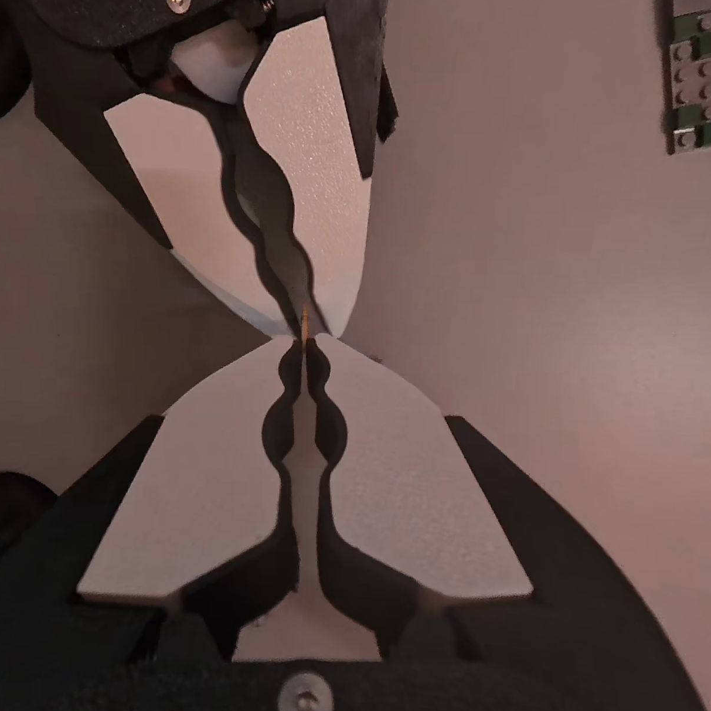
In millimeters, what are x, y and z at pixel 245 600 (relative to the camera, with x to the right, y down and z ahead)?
(-17, 37, 68)

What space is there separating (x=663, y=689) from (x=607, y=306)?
182 millimetres

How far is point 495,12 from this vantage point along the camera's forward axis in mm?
207

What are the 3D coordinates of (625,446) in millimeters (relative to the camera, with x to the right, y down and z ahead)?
(115, 40, 220)

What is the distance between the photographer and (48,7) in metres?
0.110

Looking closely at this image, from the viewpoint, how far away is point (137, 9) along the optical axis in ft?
0.367

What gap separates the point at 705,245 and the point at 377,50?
16.2cm

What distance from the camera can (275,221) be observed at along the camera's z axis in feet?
0.735

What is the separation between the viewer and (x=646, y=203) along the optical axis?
0.210m

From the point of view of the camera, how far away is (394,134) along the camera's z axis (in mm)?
216

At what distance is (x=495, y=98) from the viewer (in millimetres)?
211

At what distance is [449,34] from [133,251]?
17.5cm

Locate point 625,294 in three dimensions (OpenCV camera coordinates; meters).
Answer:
(0.111, -0.025, 0.214)

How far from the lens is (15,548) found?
2.50 inches

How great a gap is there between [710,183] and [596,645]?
0.687 feet

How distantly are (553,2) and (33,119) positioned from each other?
247 mm

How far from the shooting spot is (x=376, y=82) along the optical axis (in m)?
0.127
